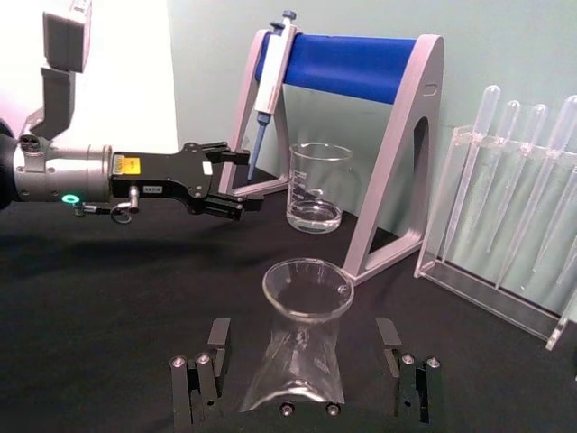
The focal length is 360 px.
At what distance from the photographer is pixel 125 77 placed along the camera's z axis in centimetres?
92.4

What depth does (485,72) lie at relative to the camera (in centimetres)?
40.0

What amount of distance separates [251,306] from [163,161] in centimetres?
17.6

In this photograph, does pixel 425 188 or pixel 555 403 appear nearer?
pixel 555 403

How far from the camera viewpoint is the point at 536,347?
347 millimetres

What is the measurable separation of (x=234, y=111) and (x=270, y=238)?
412 millimetres

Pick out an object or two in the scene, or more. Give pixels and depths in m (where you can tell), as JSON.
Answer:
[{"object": "flask", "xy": [303, 347]}, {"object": "pipette", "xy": [273, 76], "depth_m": 0.489}]

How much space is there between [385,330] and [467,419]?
19.0cm

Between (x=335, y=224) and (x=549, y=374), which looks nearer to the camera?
(x=549, y=374)

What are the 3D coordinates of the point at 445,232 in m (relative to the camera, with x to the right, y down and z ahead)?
(0.203, 0.020, 0.451)

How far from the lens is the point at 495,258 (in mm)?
440

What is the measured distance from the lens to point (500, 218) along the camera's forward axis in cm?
42.3

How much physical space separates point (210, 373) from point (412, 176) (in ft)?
1.450

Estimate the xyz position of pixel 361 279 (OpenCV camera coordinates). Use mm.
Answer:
(89, 74, 421)

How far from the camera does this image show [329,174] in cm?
48.9

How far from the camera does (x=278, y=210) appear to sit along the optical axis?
0.590 metres

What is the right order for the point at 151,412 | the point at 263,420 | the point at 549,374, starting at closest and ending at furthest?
the point at 263,420, the point at 151,412, the point at 549,374

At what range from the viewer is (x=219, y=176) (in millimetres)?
688
